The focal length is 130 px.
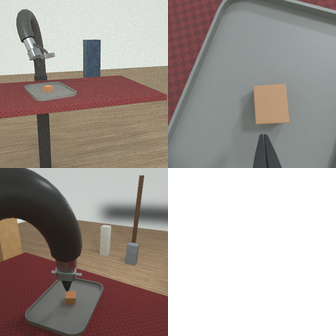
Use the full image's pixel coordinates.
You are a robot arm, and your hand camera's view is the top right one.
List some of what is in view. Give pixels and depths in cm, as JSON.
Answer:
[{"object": "block", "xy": [271, 104], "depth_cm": 14.2}, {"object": "tray", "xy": [269, 57], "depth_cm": 17.8}]

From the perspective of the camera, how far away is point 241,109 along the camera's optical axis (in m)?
0.17

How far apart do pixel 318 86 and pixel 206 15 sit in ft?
0.65

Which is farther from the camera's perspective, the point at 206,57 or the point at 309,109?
the point at 206,57

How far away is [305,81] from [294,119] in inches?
2.03

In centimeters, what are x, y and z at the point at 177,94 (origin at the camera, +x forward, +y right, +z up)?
(18.7, -11.0, -1.5)

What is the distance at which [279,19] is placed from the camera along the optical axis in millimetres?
184

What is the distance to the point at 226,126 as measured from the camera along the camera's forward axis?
17.2 cm

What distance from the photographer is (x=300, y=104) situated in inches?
6.55

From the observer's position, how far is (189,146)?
173 millimetres

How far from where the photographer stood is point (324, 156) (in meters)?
0.16

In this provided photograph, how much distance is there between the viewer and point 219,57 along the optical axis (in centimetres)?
18.5

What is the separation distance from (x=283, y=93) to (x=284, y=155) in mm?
83

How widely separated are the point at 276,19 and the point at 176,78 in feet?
0.57

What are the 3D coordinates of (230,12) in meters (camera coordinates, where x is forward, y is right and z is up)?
(0.192, -0.033, 0.109)

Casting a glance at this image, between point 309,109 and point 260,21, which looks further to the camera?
point 260,21

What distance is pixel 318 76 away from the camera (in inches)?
6.64
